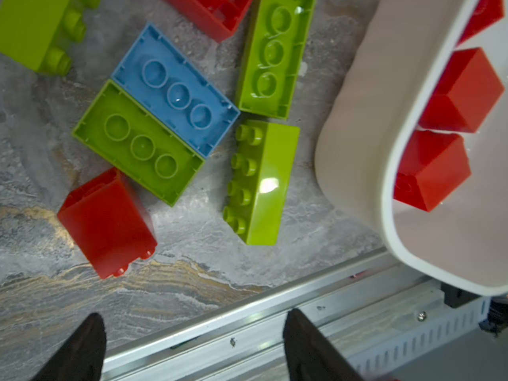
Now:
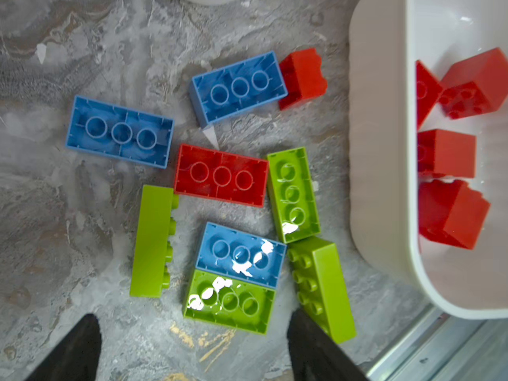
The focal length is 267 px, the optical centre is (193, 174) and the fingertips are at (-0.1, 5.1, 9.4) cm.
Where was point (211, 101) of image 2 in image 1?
out of view
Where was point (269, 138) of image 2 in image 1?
out of view
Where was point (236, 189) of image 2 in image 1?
out of view
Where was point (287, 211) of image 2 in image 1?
[257, 75]
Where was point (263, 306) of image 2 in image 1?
[182, 173]
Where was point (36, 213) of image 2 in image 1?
out of view
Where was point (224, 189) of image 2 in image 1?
out of view
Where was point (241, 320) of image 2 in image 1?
[149, 177]
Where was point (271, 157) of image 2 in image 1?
out of view
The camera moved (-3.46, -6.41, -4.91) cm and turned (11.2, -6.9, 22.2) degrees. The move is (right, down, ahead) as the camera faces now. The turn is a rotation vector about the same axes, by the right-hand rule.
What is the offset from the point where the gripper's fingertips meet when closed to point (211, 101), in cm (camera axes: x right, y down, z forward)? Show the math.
Same point in image 1: out of view, so can't triangulate
Depth ~ 18.6 cm
Right of the camera ~ 1.2 cm
Down from the camera ~ -4.8 cm
Offset = (right, down, depth) - fingertips = (1.2, -4.8, 18.6) - (-0.1, 5.1, 9.4) = (1.3, -9.9, 9.2) cm
Is that point where the fingertips would close? no
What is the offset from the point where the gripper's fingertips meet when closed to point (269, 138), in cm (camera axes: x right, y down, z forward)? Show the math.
Same point in image 1: out of view, so can't triangulate
Depth ~ 21.4 cm
Right of the camera ~ 6.1 cm
Down from the camera ~ -2.7 cm
Offset = (right, down, depth) - fingertips = (6.1, -2.7, 21.4) - (-0.1, 5.1, 9.4) = (6.2, -7.8, 12.0) cm
Is that point where the fingertips would close? no
